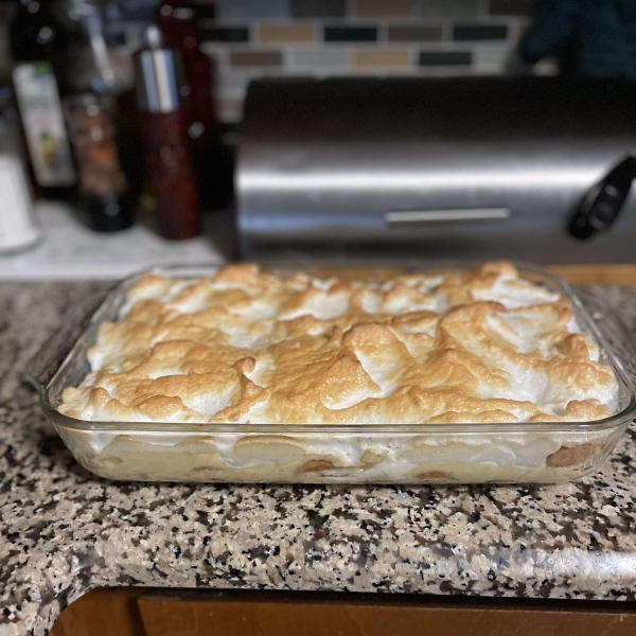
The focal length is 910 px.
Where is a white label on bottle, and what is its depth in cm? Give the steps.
Position in the image: (43, 124)
Endpoints: (30, 62), (58, 186)
Size in the image = √((58 − 30)² + (186 − 62)²) = 127 px
Real size ≈ 12.7 cm
Distance from the camera = focal length × real size / size in the image = 910 × 12.7 / 127 = 91.0 cm
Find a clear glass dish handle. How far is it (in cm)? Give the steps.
Position in the image: (62, 341)
Endpoints: (31, 384), (101, 289)
Size in the image = √((101 − 31)² + (384 − 289)²) = 118 px
Real size ≈ 8.3 cm
Distance from the camera = focal length × real size / size in the image = 910 × 8.3 / 118 = 64.0 cm
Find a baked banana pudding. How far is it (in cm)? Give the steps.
Position in the image: (342, 376)
Endpoints: (63, 393), (614, 376)
Size in the image = √((614 − 63)² + (393 − 376)²) = 551 px
Real size ≈ 36.3 cm
Distance from the camera = focal length × real size / size in the image = 910 × 36.3 / 551 = 60.0 cm
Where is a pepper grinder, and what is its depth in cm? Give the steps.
Position in the image: (166, 138)
Endpoints: (152, 28), (181, 237)
Size in the image = √((181 − 152)² + (237 − 28)²) = 211 px
Real size ≈ 19.0 cm
Distance from the camera = focal length × real size / size in the image = 910 × 19.0 / 211 = 81.9 cm
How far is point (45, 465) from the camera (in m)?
0.612
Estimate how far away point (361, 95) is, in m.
0.808
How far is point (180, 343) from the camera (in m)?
0.627
